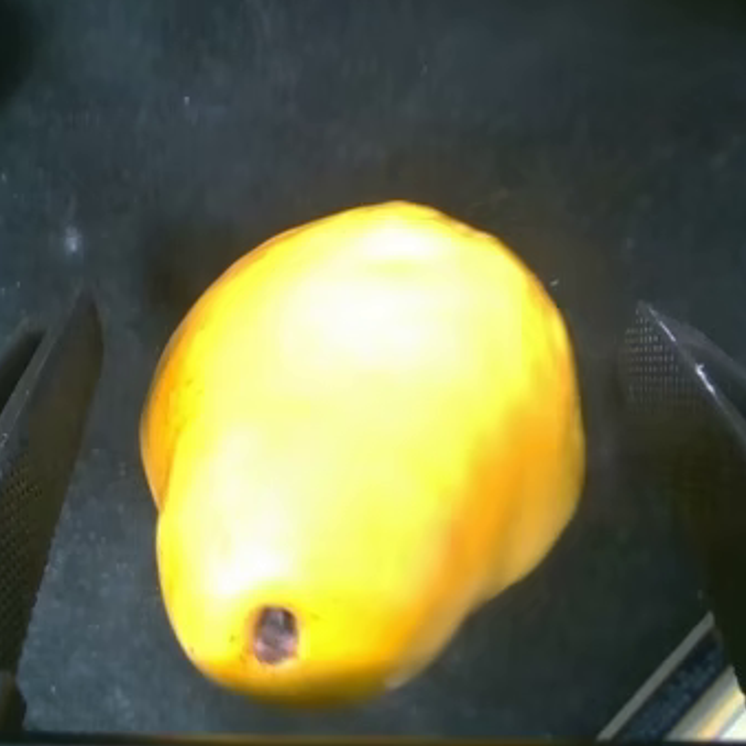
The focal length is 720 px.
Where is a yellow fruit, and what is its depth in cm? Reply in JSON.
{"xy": [361, 432], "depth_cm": 7.6}
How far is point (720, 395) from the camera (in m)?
0.099
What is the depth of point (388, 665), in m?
0.072
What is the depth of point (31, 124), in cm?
13.3
